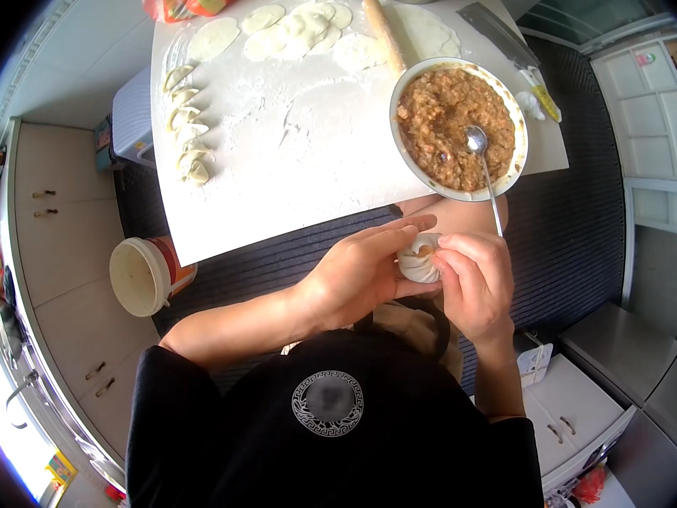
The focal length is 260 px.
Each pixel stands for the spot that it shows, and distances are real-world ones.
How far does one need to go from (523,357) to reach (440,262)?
42.72 inches

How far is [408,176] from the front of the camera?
0.38 metres

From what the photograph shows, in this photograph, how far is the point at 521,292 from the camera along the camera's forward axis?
3.647ft

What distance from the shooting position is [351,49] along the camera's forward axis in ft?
1.11

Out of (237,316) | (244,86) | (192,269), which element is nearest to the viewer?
(237,316)

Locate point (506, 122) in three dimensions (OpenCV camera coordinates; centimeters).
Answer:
(25.5, -20.5, 30.2)

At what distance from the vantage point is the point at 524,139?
29.6 cm

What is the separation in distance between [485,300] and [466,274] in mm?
28

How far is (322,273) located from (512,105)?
0.38 m

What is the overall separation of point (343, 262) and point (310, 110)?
0.29m

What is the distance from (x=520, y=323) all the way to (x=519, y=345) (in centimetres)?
13.0

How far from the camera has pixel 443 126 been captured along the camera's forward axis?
322 mm

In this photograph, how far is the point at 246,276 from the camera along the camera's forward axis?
3.722 ft

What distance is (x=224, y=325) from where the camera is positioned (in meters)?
0.23

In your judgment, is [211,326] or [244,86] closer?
[211,326]

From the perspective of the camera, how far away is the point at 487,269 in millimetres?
180

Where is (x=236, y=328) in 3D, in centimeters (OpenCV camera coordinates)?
(-9.8, 7.0, 22.8)

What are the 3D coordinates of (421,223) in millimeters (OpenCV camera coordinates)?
(81, -30, 245)

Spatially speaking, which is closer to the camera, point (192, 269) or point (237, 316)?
point (237, 316)

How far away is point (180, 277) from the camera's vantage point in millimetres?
934

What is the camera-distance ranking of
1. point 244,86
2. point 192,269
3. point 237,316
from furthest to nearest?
point 192,269, point 244,86, point 237,316

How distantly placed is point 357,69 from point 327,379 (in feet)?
1.43
